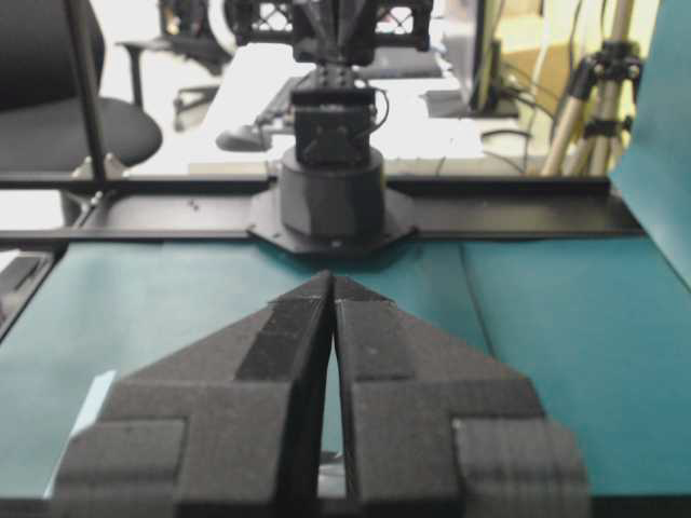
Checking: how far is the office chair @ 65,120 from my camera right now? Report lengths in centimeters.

181.8 cm

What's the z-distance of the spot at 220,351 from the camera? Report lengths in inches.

4.0 in

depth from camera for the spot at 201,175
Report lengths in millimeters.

892 mm

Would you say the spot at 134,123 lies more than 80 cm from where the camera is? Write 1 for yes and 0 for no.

1

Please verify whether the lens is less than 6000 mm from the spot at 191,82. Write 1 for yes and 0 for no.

1

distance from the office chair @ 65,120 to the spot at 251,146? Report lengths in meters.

0.970 m

